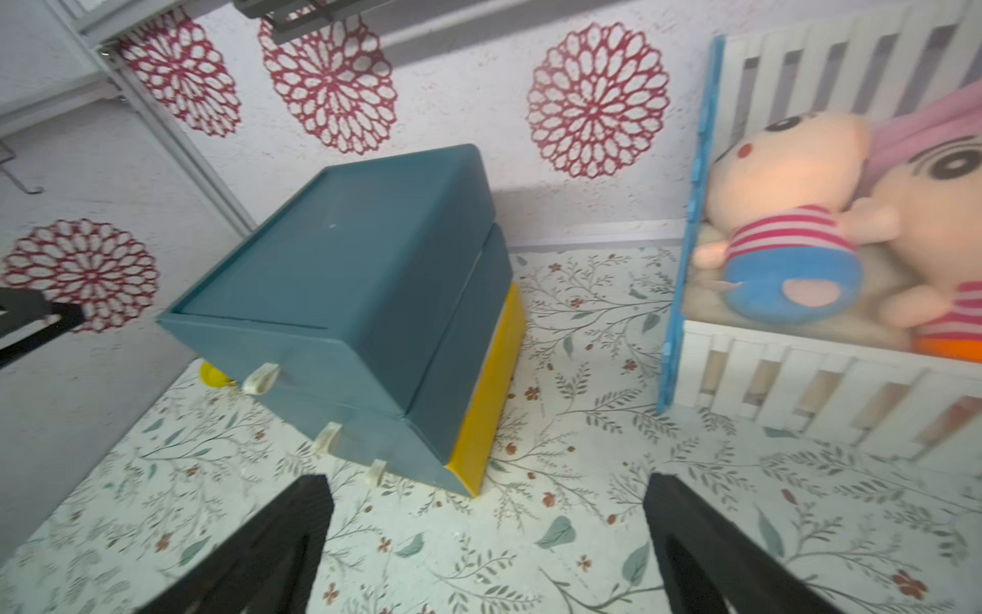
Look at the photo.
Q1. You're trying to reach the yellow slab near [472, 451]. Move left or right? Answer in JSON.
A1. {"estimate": "left"}

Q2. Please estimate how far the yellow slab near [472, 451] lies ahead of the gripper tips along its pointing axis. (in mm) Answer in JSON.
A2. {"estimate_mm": 157}

